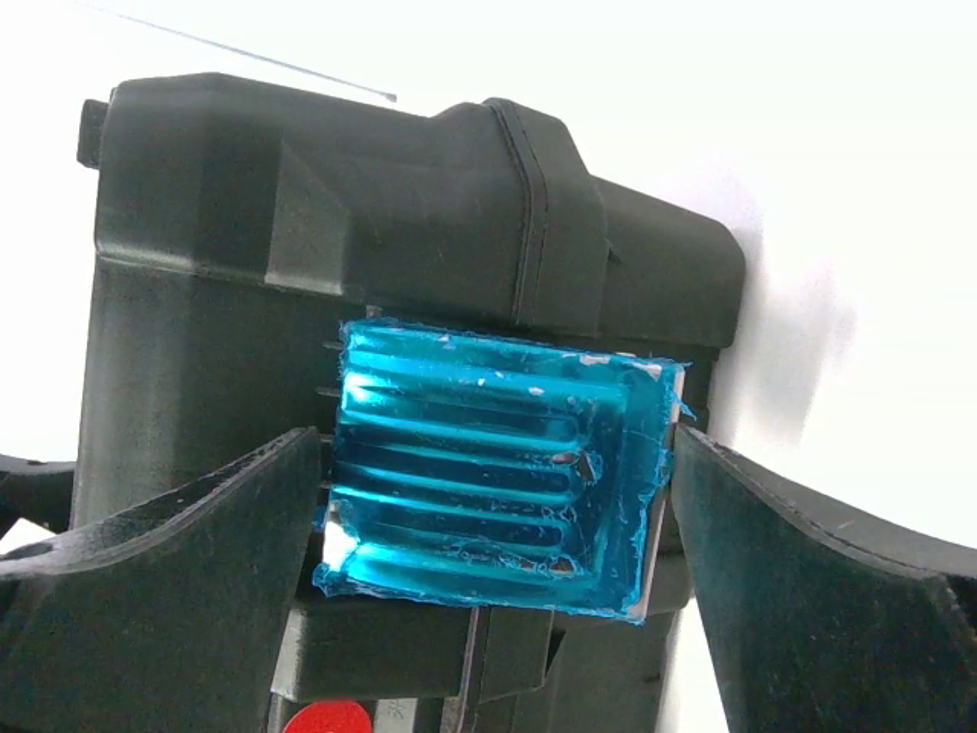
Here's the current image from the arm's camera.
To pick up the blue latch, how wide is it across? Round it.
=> Around 0.08 m.
